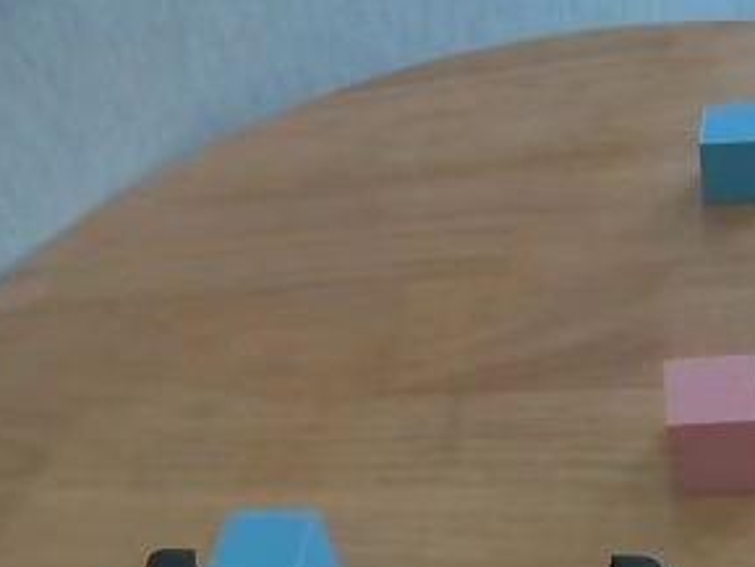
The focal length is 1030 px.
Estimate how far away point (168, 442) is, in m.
0.41
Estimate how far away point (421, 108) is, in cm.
57.6
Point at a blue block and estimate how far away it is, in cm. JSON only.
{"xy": [735, 131], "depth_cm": 41.9}
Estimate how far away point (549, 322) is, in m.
0.40
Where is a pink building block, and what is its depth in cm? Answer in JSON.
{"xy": [719, 411], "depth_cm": 30.2}
